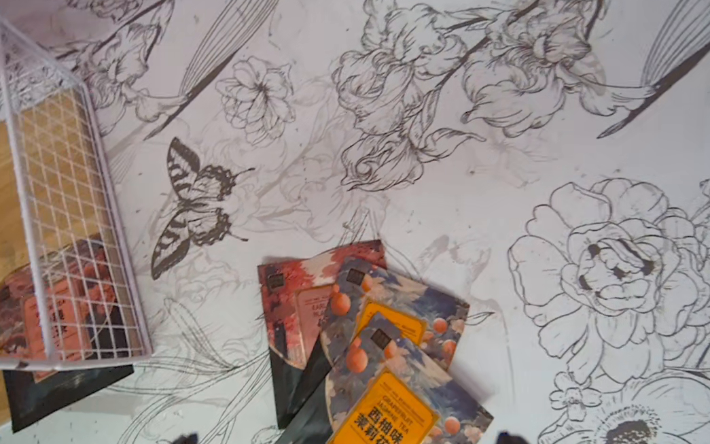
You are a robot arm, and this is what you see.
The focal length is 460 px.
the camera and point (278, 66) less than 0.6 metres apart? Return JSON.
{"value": true}
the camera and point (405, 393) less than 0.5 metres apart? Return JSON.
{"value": true}
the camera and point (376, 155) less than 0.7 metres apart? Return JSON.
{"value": true}
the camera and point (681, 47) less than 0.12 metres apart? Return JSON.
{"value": false}
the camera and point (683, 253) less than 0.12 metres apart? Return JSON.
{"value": false}
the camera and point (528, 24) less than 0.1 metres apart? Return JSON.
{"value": false}
